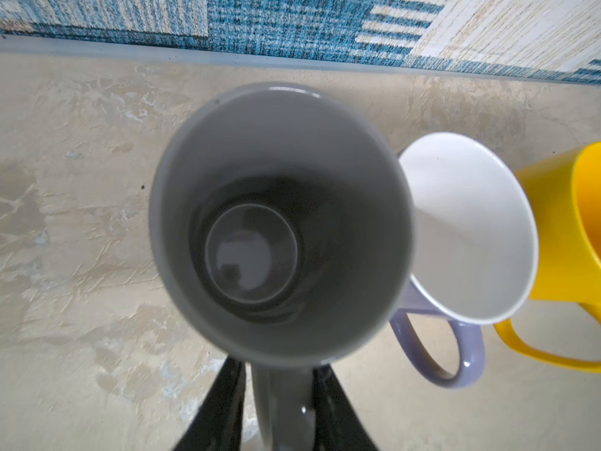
- i need the depth for the spot at column 468, row 389
- 21.3 cm.
- What depth would a depth sensor at the camera report for the lilac mug at pixel column 467, row 226?
- 16.1 cm.
- Can you tell how far the spot at column 145, row 299 is from the camera?
- 15.5 cm.
- what depth is the spot at column 358, row 90 at
- 23.9 cm.
